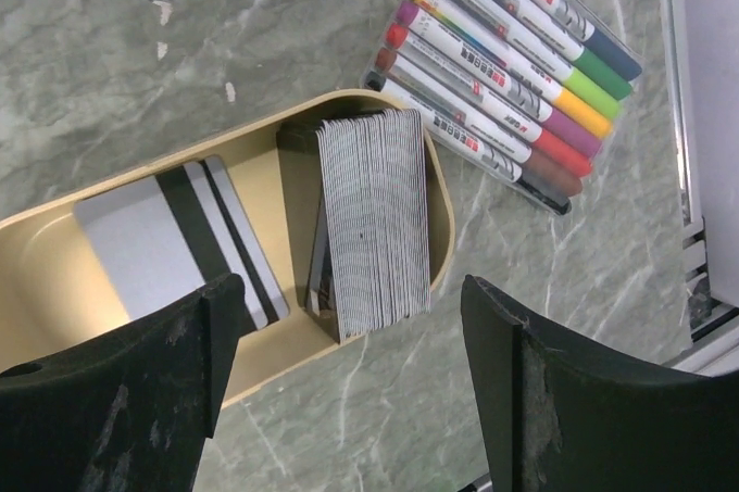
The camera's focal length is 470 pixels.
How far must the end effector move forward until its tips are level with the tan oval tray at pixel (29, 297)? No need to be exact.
0.02 metres
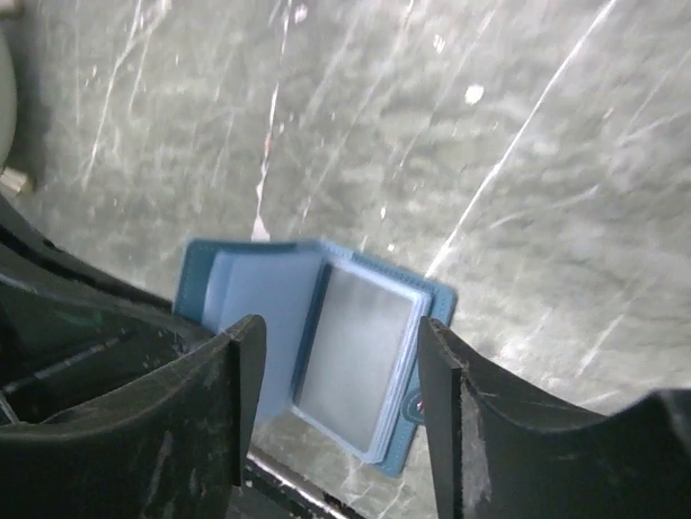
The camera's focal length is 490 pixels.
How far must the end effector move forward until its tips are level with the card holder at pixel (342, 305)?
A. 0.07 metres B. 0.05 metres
A.
